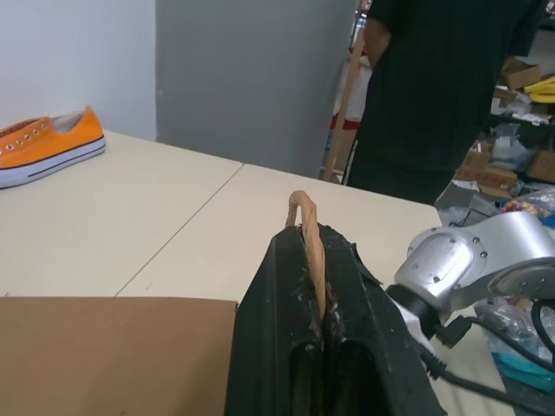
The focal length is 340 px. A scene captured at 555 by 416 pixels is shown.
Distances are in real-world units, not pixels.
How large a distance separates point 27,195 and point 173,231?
0.22 metres

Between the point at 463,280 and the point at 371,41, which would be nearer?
the point at 463,280

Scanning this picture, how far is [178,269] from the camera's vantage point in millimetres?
393

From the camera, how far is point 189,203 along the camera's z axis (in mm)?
524

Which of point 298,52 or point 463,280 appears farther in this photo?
point 298,52

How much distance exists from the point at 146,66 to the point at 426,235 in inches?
31.91

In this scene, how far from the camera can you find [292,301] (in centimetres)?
6.1

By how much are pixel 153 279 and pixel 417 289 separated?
0.879ft

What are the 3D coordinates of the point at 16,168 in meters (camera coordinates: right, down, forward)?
(-0.372, -0.058, 0.483)

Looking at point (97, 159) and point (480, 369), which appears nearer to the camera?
point (480, 369)

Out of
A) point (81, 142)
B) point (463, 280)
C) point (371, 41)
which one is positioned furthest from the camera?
point (371, 41)

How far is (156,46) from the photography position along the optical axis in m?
0.86

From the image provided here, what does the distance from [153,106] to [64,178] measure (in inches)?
17.29

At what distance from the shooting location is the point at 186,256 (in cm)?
41.4

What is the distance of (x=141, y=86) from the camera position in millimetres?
850

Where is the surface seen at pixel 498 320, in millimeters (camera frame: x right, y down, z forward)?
(689, 347, 1058)

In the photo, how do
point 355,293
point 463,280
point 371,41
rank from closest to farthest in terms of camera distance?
point 355,293
point 463,280
point 371,41

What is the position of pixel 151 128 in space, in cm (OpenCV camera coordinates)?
(-34.1, -21.9, 92.5)

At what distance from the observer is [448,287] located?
249mm

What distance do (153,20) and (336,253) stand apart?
3.089ft

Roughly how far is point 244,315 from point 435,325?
0.778ft

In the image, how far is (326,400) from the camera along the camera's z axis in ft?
0.20

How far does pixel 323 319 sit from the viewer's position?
0.198ft
